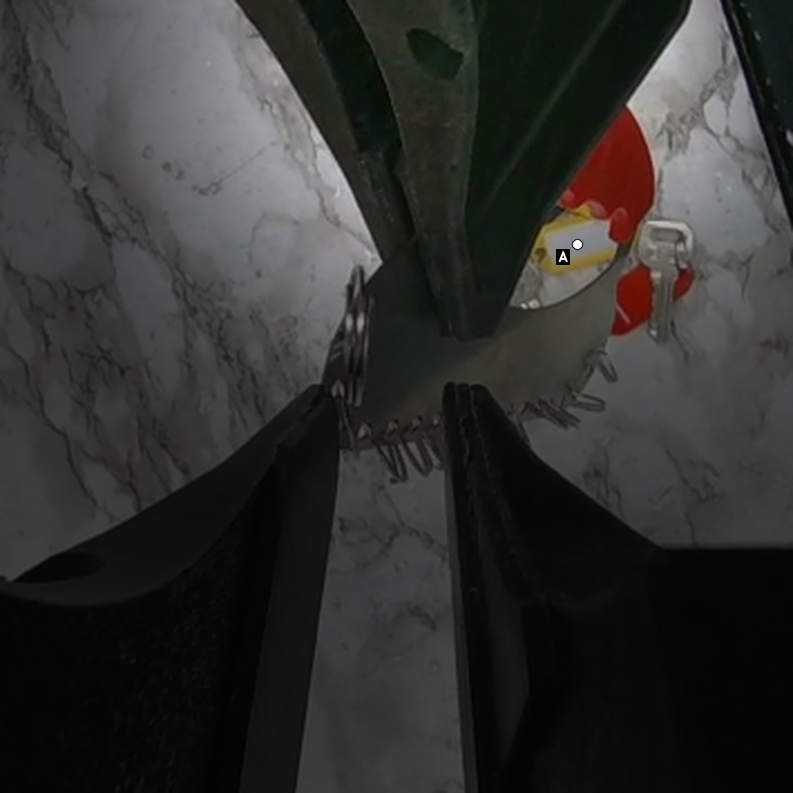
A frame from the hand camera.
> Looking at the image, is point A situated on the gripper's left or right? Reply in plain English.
To bring the tool in line with point A, nudge it right.
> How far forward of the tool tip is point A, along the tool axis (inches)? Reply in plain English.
To be level with point A, the gripper must still advance 7.2 inches.
